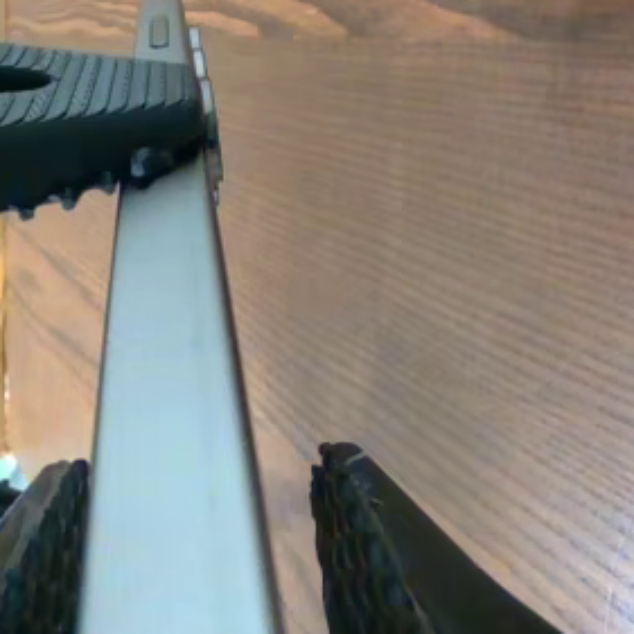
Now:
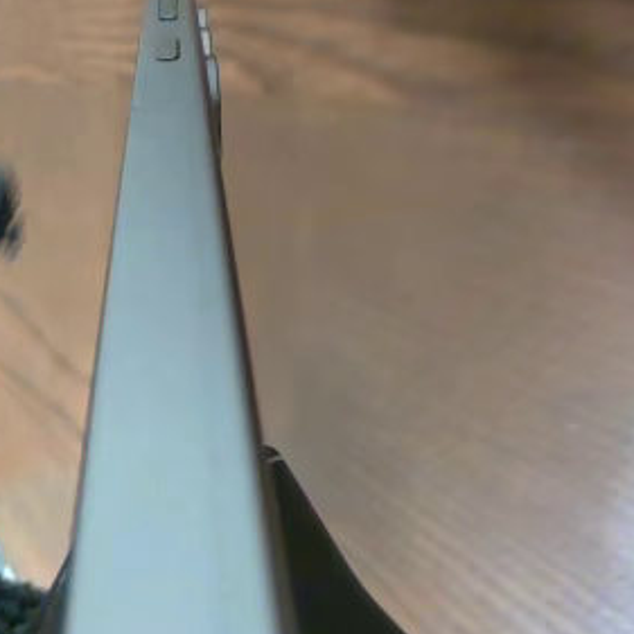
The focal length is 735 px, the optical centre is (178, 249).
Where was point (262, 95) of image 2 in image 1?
[346, 40]
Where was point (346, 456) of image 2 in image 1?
[431, 425]
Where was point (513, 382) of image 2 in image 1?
out of view
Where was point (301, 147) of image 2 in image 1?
[389, 94]
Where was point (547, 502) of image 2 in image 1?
out of view
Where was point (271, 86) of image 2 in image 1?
[356, 29]
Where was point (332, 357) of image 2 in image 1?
[419, 319]
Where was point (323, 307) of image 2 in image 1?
[410, 266]
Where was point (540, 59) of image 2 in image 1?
out of view
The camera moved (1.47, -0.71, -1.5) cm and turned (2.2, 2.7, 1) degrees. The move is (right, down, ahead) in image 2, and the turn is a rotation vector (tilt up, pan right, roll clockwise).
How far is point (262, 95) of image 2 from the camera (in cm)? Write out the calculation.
Match in image 1: (346, 40)
Lens distortion: small
Corrected for the turn = (346, 40) rotated by (-2.2, -2.7, -1) degrees = (305, 69)
Parallax in x = 305 − 262 = 43 px
Pixels from centre = 305 − 178 = 127 px
Depth = (focal length × move right − pixels from centre × move ahead) / parallax = (735 × 1.47 − 127 × (-1.5)) / 43 = (1080.45 − (-190.5)) / 43 = 1270.95 / 43 = 29.6 cm
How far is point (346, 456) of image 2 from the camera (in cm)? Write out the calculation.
Match in image 1: (431, 425)
Lens distortion: small
Corrected for the turn = (431, 425) rotated by (-2.2, -2.7, -1) degrees = (398, 448)
Parallax in x = 398 − 346 = 52 px
Pixels from centre = 398 − 178 = 220 px
Depth = (focal length × move right − pixels from centre × move ahead) / parallax = (735 × 1.47 − 220 × (-1.5)) / 52 = (1080.45 − (-330)) / 52 = 1410.45 / 52 = 27.1 cm
